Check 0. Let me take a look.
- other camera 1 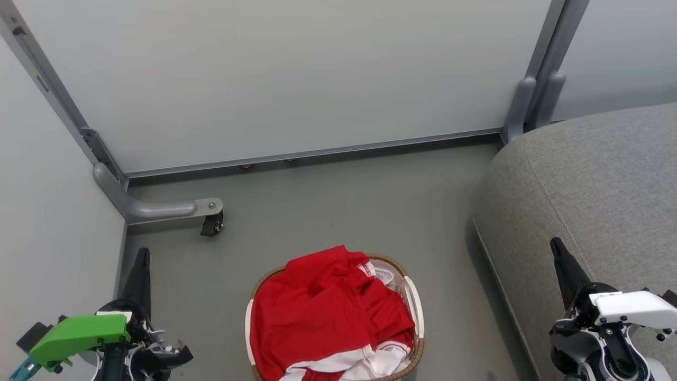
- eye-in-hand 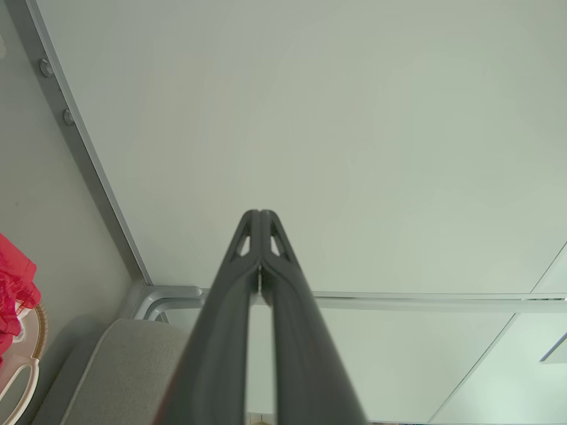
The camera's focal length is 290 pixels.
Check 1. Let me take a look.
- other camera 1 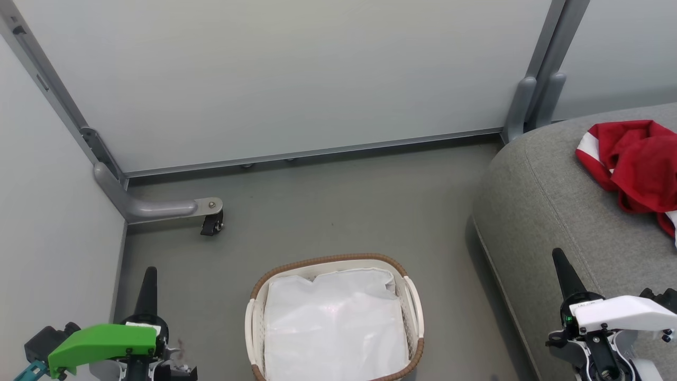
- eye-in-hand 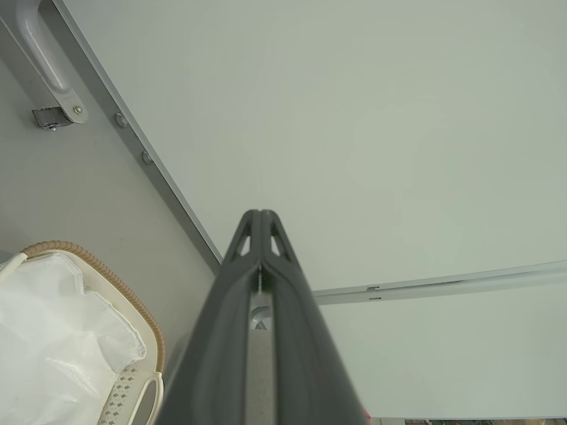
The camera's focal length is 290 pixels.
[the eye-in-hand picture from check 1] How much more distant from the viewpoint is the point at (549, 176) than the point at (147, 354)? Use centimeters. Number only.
14.6

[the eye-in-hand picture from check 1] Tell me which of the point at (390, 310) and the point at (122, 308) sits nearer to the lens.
point at (122, 308)

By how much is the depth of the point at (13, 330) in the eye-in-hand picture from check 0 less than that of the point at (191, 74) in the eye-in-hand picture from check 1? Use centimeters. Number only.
19.8

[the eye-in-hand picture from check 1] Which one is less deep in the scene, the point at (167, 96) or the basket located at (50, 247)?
basket located at (50, 247)

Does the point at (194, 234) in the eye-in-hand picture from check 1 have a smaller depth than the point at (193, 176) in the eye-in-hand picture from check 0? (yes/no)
no

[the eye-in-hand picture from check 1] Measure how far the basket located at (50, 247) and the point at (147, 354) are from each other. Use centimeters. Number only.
24.6

